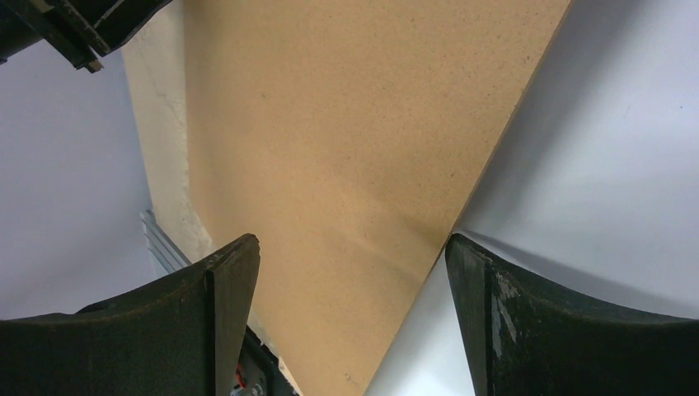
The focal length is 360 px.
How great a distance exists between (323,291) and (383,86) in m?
0.140

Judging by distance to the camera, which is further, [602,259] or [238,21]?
[238,21]

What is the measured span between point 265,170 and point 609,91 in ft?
0.677

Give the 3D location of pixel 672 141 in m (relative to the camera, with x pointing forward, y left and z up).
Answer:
(0.107, -0.095, 0.019)

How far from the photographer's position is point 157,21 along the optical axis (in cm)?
35.0

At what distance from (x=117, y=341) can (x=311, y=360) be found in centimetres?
23.7

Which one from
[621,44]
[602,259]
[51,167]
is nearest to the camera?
[621,44]

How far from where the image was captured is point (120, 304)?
3.03 inches

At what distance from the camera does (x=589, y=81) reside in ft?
0.384

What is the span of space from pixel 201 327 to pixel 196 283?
1.2 centimetres

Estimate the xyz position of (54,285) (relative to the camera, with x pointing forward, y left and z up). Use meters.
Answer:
(0.558, 0.476, -0.128)

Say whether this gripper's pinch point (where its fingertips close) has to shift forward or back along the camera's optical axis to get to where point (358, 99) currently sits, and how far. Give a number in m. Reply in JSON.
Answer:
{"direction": "forward", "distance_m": 0.021}

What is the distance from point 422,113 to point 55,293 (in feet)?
2.236

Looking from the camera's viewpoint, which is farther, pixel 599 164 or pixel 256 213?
pixel 256 213

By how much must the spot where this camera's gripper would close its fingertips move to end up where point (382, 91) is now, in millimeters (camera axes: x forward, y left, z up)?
(8, -13, 65)

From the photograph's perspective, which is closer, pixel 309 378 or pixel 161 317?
pixel 161 317

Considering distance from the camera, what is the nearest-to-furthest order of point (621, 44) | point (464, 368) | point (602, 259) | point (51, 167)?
1. point (621, 44)
2. point (602, 259)
3. point (464, 368)
4. point (51, 167)

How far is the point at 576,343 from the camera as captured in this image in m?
0.062

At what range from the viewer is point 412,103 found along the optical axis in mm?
147

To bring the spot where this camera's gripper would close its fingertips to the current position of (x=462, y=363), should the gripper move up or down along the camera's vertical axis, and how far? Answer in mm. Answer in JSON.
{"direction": "down", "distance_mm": 71}

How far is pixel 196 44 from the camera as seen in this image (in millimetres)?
298

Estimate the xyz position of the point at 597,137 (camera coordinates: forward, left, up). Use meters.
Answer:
(0.120, -0.081, 0.023)

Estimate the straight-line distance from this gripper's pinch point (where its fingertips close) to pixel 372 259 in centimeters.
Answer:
4.4

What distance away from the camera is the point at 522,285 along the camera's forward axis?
0.292 feet

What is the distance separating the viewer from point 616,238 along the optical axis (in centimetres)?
12.4

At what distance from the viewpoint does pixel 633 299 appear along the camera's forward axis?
0.126 m

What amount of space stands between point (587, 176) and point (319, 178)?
0.437ft
